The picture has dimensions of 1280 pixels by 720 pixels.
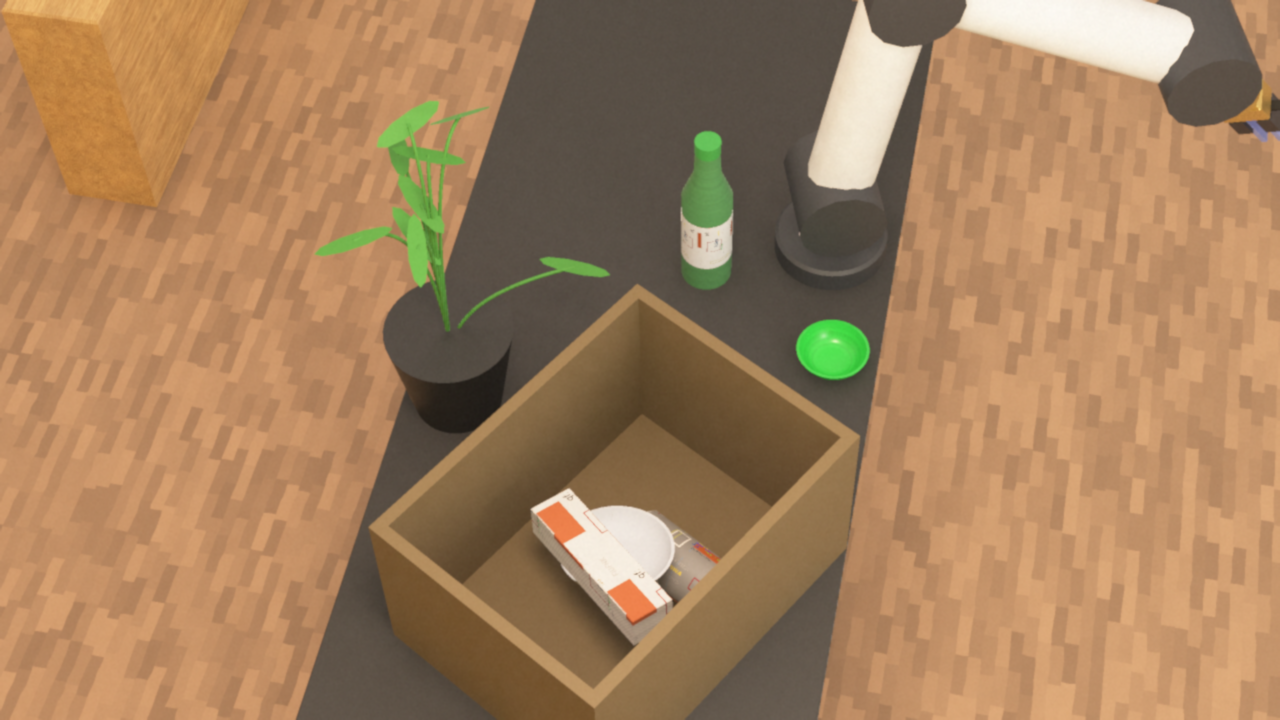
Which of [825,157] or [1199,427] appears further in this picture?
[1199,427]

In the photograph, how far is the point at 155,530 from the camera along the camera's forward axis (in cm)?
307.3

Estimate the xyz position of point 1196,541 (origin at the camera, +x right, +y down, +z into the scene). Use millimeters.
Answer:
(819, 267, 3029)

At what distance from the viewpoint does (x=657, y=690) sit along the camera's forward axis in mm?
2018

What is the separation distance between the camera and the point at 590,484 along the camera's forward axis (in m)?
2.306

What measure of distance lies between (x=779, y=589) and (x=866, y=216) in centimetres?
47.8

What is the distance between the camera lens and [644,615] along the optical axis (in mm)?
2034

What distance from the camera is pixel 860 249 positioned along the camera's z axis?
2422 mm

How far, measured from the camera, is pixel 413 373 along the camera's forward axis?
2243mm

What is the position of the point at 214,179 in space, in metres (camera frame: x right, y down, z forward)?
(-0.719, -0.305, 3.479)

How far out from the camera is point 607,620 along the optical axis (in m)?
2.205

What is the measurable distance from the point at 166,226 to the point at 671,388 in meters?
1.437

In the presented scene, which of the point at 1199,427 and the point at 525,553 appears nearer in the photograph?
the point at 525,553

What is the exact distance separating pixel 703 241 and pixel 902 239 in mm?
1043

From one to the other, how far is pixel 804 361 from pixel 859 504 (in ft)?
2.422

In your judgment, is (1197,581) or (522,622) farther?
(1197,581)

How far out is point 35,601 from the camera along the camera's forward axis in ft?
9.860
